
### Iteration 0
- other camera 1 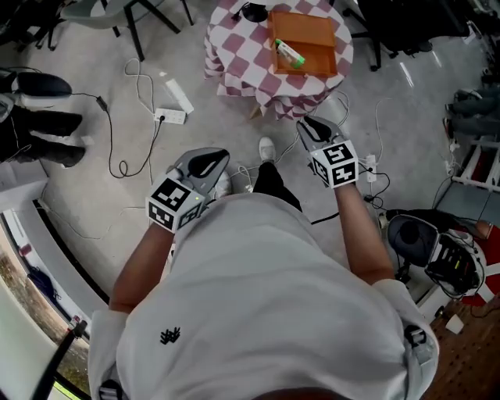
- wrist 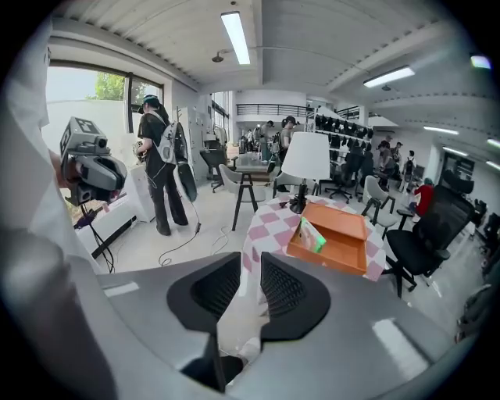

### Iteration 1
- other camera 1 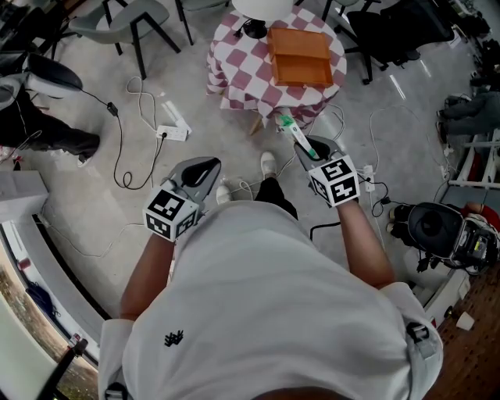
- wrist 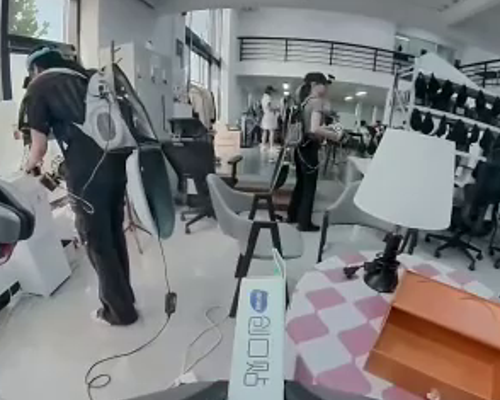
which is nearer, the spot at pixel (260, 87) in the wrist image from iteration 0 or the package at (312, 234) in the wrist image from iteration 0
The package at (312, 234) in the wrist image from iteration 0
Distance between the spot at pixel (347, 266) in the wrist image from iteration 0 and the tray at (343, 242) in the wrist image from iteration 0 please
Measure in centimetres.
Approx. 13.7 cm
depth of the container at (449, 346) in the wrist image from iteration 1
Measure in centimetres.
Approx. 35.1 cm
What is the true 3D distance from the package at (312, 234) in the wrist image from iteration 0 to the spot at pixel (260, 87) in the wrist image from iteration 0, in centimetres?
Approx. 399.6 cm
